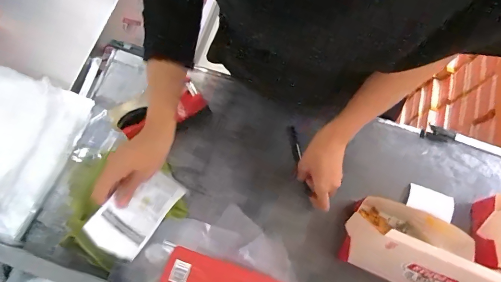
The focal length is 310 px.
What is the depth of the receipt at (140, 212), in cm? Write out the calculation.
Edges: (163, 172), (102, 250)
Physical size ≈ 13.7 cm
Size in the image = √((163 - 102)² + (250 - 172)²) = 99 px
Distance = focal length × physical size / size in the image = 310 × 13.7 / 99 = 42.9 cm
